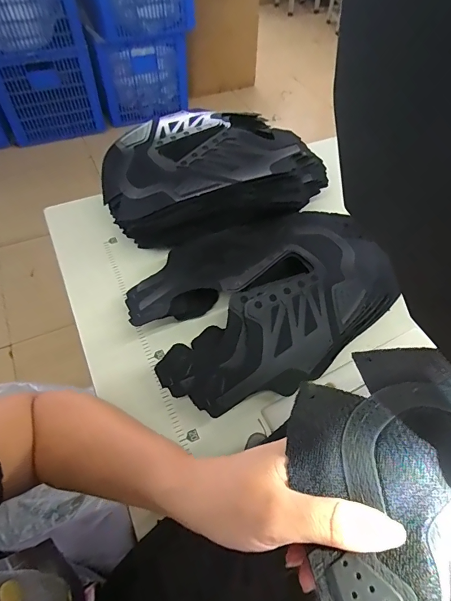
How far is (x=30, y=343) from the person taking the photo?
1311 mm

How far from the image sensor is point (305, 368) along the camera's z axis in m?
0.384

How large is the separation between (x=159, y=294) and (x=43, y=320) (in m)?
1.079

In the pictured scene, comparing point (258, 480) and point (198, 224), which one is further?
point (198, 224)

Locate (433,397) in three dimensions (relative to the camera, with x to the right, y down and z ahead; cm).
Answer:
(11.3, 5.2, 19.8)

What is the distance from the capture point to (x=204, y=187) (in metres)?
0.472

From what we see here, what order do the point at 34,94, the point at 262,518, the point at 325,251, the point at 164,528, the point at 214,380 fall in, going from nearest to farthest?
the point at 262,518, the point at 164,528, the point at 214,380, the point at 325,251, the point at 34,94

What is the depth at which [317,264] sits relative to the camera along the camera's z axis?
1.467 ft

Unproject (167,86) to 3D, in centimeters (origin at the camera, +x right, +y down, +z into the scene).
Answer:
(-32.5, -120.4, 217.2)

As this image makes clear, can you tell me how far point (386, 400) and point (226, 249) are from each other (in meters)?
0.302

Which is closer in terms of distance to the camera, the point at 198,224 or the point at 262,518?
the point at 262,518

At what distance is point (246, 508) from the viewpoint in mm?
174

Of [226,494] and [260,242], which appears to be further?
[260,242]

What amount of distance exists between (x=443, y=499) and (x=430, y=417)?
0.039 metres

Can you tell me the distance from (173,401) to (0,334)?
3.895ft

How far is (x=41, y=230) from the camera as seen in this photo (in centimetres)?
158.4

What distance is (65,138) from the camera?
2.051 meters

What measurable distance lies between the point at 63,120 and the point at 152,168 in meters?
1.802

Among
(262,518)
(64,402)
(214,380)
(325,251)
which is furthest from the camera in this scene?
(325,251)

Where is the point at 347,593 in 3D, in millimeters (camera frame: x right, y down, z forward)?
(52, 125, 157)

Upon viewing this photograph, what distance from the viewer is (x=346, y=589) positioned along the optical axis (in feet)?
0.517

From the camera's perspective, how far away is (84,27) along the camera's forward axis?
5.729 feet

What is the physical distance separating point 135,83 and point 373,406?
2298 millimetres
